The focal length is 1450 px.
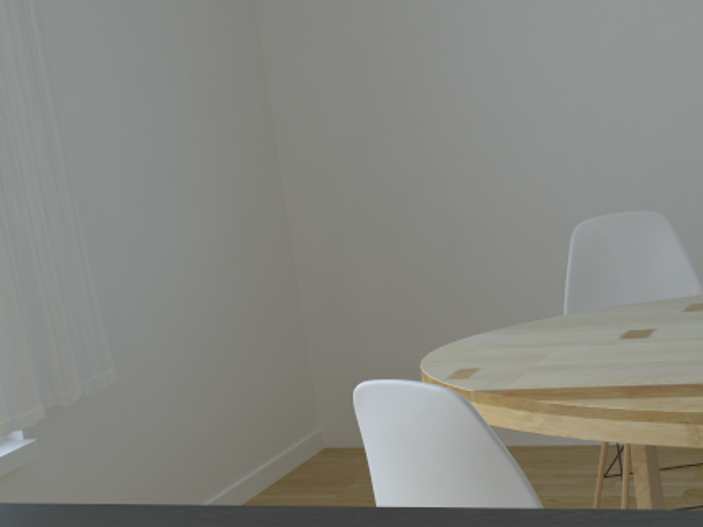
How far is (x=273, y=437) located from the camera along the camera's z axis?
5202mm

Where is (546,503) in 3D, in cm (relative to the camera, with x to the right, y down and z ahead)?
(59, 73, 454)

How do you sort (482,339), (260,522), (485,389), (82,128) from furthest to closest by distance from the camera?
1. (82,128)
2. (482,339)
3. (485,389)
4. (260,522)

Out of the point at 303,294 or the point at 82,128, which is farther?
the point at 303,294

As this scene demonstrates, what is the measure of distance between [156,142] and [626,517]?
3399 millimetres

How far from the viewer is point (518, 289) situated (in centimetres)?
509

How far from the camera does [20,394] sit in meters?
3.74

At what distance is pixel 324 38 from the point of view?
5221 mm

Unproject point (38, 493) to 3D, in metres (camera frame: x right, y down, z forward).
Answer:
(-0.86, 0.63, 4.00)

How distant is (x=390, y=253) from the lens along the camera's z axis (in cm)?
527

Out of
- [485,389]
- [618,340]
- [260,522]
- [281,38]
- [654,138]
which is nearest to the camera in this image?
[260,522]

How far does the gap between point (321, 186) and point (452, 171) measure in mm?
518

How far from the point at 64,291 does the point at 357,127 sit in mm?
1560

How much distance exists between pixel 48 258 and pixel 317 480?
1.59 meters

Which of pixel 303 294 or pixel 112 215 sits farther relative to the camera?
pixel 303 294

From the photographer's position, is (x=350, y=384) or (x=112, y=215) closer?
(x=112, y=215)

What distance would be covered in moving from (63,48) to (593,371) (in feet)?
6.58

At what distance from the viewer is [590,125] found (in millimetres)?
4875

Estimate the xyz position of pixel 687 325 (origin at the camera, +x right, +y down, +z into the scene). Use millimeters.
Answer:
(753, 139, 3323)

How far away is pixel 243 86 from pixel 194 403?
119cm

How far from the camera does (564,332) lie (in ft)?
11.3

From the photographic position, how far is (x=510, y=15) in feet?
16.1

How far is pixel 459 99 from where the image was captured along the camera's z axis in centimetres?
505
